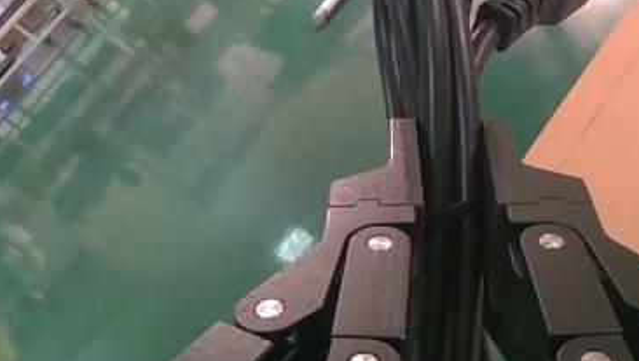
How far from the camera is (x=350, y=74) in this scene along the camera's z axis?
7.835ft

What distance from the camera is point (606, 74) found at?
20.24 inches

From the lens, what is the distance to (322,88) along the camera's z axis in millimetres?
2462

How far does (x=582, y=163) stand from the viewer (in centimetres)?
47.2

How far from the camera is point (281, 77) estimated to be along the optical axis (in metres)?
2.734

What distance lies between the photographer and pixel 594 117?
19.50 inches

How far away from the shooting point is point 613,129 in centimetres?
46.3
